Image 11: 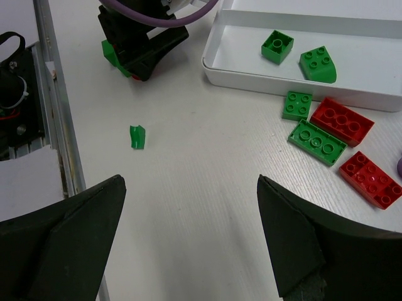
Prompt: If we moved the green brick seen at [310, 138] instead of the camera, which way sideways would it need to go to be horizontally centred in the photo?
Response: Left.

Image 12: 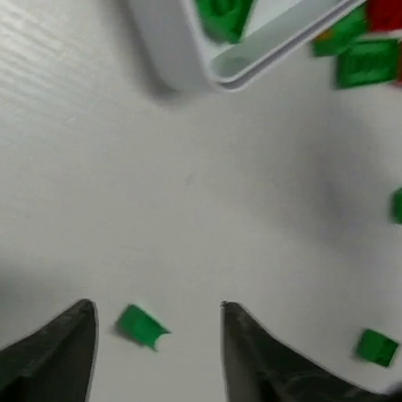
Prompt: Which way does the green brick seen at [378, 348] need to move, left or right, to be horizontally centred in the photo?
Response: Left.

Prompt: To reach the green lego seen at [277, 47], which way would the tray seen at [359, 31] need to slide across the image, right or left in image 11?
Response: Left.

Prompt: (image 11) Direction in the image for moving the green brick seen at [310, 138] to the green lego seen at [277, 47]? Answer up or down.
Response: Up.

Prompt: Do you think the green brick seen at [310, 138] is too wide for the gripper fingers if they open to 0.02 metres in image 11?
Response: Yes.

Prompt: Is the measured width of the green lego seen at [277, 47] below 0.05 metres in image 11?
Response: Yes.

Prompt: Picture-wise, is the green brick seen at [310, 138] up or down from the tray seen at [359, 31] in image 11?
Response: Down.

